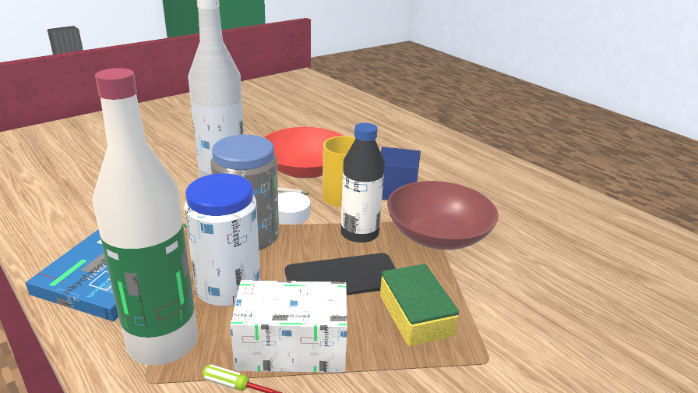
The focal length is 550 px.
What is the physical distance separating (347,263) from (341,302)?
0.15 meters

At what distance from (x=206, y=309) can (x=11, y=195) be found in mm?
434

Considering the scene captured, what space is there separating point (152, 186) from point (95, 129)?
68.2cm

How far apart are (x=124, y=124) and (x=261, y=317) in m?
0.23

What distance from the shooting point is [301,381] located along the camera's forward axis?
56.7 cm

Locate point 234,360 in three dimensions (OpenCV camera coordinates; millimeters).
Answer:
(-117, 168, 565)

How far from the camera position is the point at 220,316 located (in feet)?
2.10

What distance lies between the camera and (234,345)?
0.55 m

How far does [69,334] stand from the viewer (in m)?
0.61

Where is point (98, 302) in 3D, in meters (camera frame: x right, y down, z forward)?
(-0.285, 0.121, 0.625)

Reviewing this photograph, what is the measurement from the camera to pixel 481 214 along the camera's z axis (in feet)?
2.67

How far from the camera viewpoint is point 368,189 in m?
0.74

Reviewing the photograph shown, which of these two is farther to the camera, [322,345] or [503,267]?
[503,267]

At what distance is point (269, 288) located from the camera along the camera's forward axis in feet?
1.93

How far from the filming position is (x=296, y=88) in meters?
1.33

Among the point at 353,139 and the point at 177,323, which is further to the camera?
the point at 353,139

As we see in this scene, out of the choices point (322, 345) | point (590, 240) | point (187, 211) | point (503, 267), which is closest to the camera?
point (322, 345)

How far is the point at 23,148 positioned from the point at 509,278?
34.18 inches

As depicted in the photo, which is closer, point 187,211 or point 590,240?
point 187,211

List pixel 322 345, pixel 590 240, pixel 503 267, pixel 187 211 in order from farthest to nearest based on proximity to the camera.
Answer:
pixel 590 240 → pixel 503 267 → pixel 187 211 → pixel 322 345

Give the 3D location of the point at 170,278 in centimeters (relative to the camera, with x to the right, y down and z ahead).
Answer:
(-17.4, 8.0, 53.4)

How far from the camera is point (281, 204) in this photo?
823 millimetres

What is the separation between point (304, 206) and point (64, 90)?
24.17 inches
